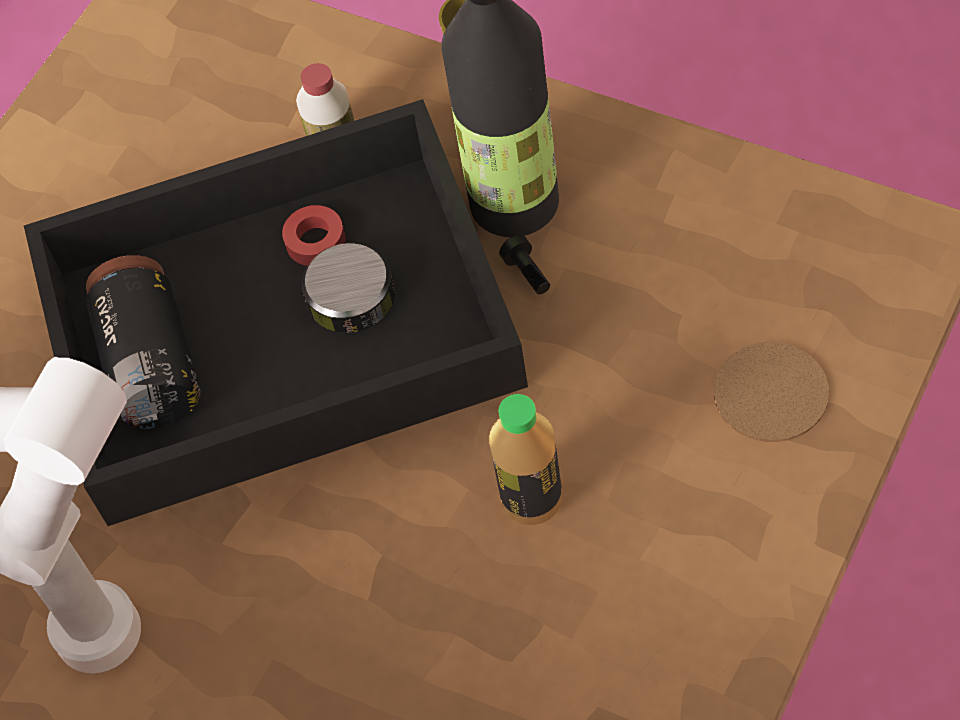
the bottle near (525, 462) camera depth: 152cm.
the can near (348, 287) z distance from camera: 172cm.
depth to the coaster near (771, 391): 166cm.
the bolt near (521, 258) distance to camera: 174cm.
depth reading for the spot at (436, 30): 308cm.
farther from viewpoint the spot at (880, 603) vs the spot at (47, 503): The spot at (880, 603).
